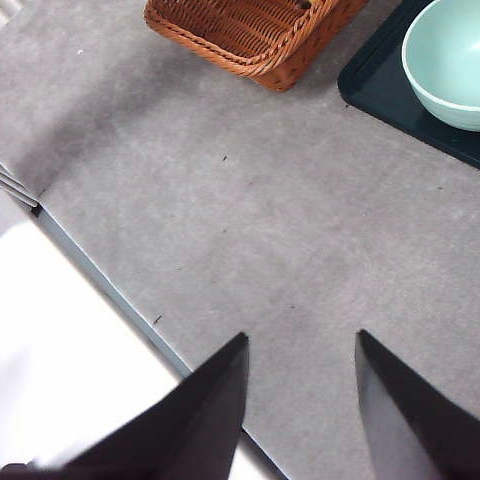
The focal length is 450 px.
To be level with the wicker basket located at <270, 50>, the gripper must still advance 29.5 cm.
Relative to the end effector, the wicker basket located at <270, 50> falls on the left.
